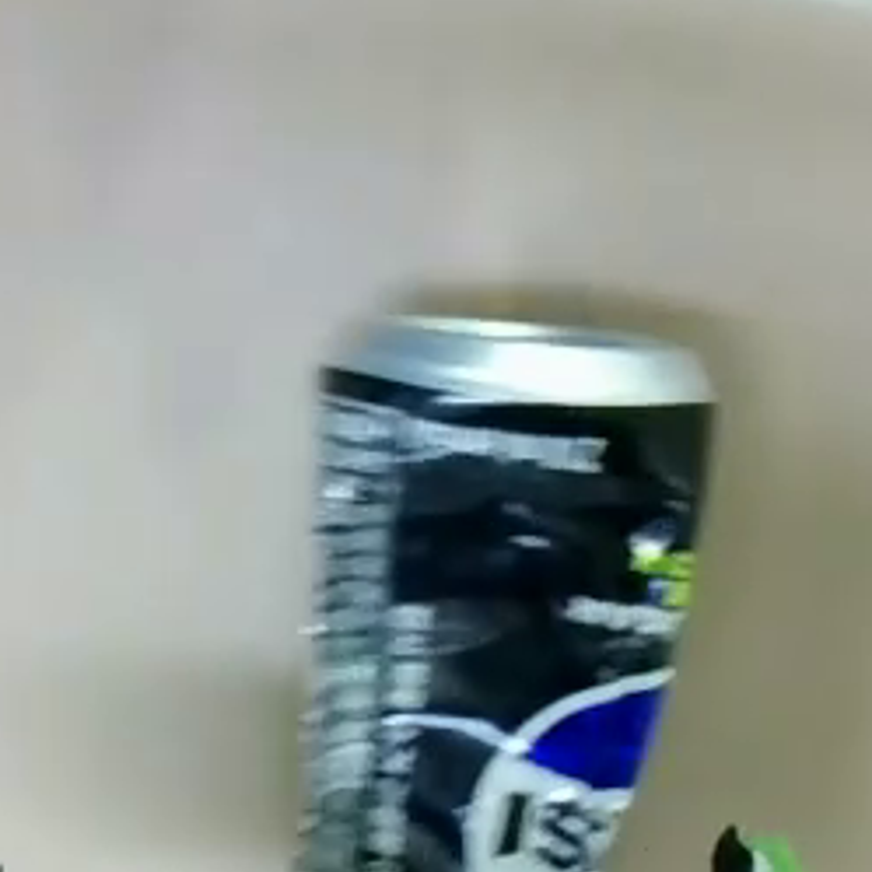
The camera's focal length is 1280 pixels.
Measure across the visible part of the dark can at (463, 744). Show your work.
Real size: about 4.4 cm
Edge pixels: (305, 725), (639, 766)
Size in pixels = sqrt((639 - 305)^2 + (766 - 725)^2) = 337 px
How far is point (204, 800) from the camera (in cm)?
21.6
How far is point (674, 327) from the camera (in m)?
0.183
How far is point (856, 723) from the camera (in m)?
0.190
